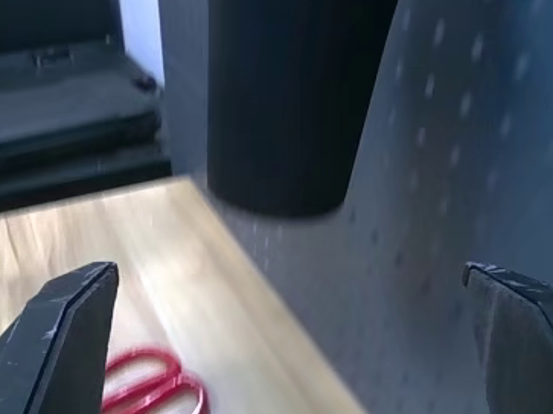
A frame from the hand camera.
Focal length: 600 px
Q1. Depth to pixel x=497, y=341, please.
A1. Its depth is about 0.11m.

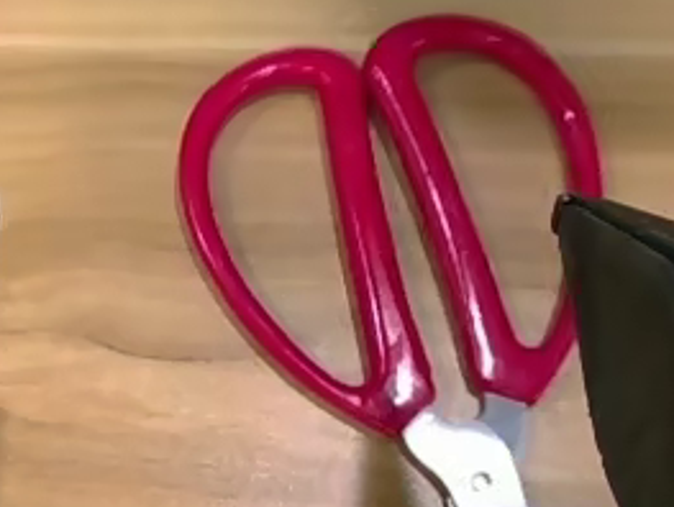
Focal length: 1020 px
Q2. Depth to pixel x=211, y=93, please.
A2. Its depth is about 0.22m.

